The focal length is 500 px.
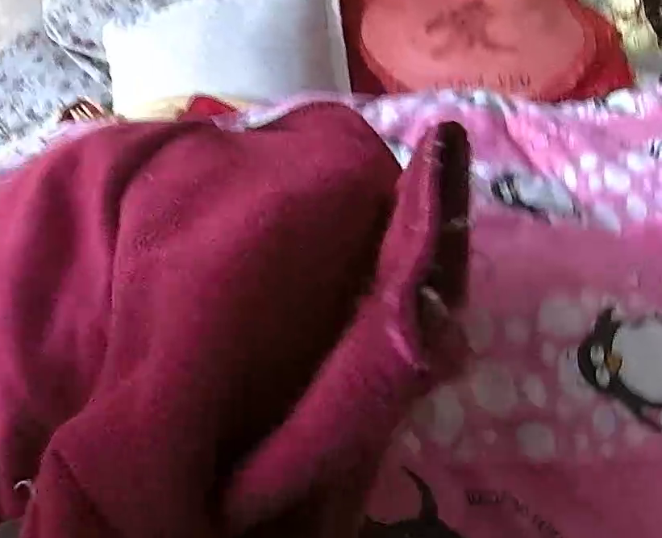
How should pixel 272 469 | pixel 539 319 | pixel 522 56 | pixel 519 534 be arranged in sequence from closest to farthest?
1. pixel 272 469
2. pixel 519 534
3. pixel 539 319
4. pixel 522 56

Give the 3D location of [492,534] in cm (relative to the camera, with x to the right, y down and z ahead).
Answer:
(5.3, 7.4, 12.8)

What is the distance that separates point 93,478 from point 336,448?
0.04m

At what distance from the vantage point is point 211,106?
0.61 metres

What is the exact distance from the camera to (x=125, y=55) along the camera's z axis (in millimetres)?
721

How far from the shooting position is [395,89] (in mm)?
678

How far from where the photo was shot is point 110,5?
755 mm

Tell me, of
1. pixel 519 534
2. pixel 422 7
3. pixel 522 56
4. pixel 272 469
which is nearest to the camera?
pixel 272 469

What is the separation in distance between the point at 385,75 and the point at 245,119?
334mm

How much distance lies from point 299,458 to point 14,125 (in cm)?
104.4

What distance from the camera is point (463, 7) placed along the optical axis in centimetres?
62.9

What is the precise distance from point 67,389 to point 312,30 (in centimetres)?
67.0

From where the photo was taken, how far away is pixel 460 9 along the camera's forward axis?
2.067 feet

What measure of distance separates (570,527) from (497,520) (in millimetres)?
25

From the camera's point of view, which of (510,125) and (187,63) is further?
(187,63)

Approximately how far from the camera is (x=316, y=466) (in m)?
0.08

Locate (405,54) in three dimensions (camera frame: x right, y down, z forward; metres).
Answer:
(0.119, -0.301, 0.654)

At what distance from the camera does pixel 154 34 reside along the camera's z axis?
0.70 meters

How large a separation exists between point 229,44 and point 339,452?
2.260 ft

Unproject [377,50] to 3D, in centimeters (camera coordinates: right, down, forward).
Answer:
(8.4, -31.9, 68.1)

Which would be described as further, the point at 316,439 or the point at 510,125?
the point at 510,125

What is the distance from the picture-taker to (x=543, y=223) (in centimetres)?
24.3

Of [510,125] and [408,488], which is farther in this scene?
[510,125]
